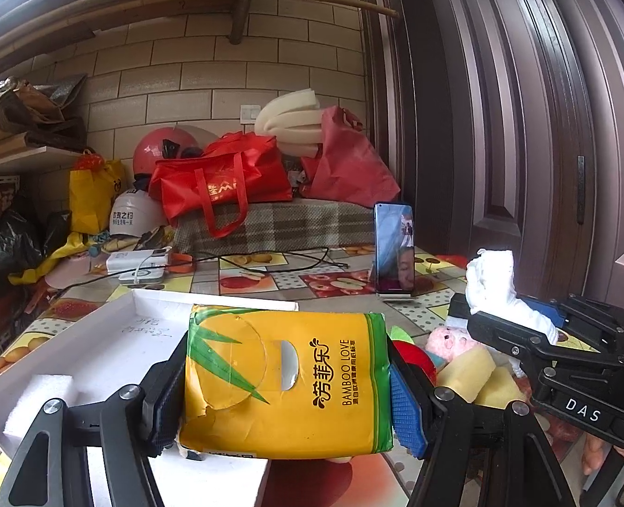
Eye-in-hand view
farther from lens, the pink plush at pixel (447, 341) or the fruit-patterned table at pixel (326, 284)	the fruit-patterned table
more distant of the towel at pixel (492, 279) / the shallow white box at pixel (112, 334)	the shallow white box
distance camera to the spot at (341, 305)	44.2 cm
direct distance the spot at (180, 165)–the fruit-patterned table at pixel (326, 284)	54.7 cm
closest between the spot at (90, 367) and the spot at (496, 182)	the spot at (90, 367)
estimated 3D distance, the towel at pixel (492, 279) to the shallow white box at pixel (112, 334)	40.4 cm
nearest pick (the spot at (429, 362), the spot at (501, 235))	the spot at (429, 362)
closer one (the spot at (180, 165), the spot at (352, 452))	the spot at (352, 452)
